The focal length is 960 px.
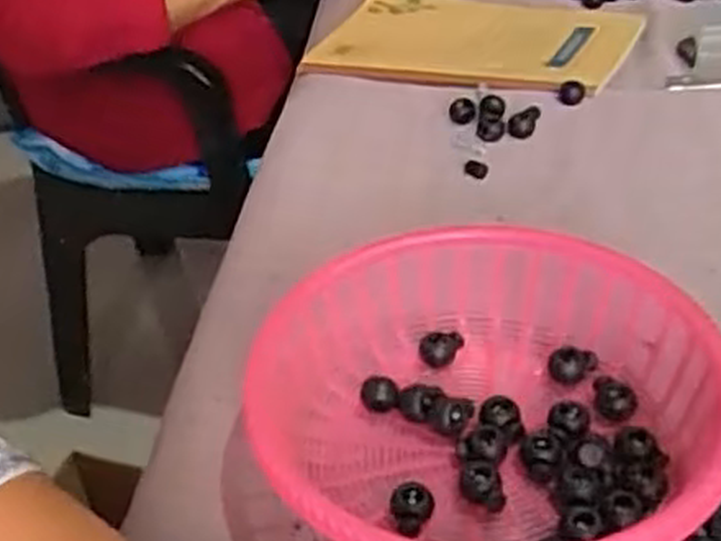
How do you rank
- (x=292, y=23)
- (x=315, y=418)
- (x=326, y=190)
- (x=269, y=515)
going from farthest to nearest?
1. (x=292, y=23)
2. (x=326, y=190)
3. (x=315, y=418)
4. (x=269, y=515)

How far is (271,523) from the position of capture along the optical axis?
36.0 centimetres

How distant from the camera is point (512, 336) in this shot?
0.43 meters

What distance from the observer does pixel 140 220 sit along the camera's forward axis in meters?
1.02

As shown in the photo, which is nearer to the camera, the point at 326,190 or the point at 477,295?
the point at 477,295

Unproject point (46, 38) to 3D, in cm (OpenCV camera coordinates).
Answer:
(-25.8, -19.0, 77.4)

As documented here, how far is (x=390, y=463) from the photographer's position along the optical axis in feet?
1.24

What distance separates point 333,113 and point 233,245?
155 millimetres

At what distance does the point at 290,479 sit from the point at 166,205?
0.72 m

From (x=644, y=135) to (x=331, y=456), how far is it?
12.15 inches

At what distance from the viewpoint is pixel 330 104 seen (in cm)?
65.4

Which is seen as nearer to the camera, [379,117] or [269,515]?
[269,515]

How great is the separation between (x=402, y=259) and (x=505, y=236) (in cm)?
4.5

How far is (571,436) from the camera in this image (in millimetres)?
373

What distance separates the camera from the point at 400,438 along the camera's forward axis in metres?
0.39

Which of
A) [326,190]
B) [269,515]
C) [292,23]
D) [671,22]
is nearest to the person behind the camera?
[269,515]

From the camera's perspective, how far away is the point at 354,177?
0.57m

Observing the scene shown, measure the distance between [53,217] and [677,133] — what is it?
2.335ft

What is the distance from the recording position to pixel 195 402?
41.0 cm

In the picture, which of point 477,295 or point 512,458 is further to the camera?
point 477,295

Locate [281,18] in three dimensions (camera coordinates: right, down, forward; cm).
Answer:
(-7.8, -24.4, 93.1)

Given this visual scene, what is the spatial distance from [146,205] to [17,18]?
0.28 meters

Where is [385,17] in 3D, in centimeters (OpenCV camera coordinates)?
(1.9, -19.9, 76.4)
